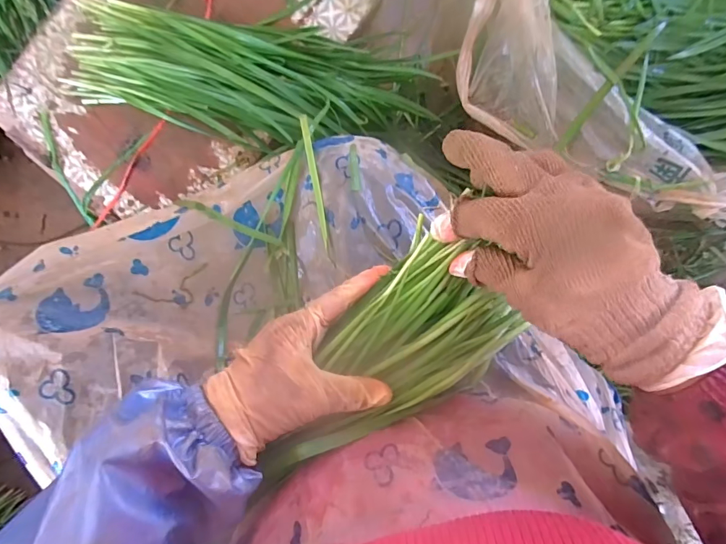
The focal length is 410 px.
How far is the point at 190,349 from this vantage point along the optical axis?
0.365 meters

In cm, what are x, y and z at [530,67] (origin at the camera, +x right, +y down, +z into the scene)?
(16.7, -20.3, 42.2)

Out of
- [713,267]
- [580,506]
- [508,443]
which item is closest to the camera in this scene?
[580,506]

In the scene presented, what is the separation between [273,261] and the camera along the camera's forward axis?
0.400 meters

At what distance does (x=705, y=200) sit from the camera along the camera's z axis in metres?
0.397

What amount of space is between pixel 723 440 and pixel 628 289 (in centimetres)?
8.0

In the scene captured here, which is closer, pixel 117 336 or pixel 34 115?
pixel 117 336

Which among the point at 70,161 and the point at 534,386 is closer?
the point at 534,386

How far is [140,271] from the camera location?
36.9cm

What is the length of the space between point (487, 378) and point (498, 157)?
0.174 m

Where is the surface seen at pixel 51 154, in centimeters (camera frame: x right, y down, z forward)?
(-38.9, -14.5, 51.8)

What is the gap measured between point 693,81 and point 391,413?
1.545ft

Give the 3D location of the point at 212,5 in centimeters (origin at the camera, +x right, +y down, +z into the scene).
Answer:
(-18.2, -32.0, 51.2)

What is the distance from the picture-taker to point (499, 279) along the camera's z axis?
25.4 centimetres

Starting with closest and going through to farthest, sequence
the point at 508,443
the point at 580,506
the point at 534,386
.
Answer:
the point at 580,506 → the point at 508,443 → the point at 534,386

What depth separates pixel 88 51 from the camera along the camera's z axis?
0.490 m

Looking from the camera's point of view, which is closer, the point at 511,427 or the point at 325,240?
the point at 511,427

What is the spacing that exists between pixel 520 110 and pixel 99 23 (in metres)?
0.501

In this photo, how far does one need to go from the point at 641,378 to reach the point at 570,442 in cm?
9.4

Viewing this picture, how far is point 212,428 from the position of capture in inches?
8.97

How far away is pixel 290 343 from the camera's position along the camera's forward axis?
261mm

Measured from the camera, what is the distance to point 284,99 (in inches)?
19.05

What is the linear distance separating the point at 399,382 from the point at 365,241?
0.423ft
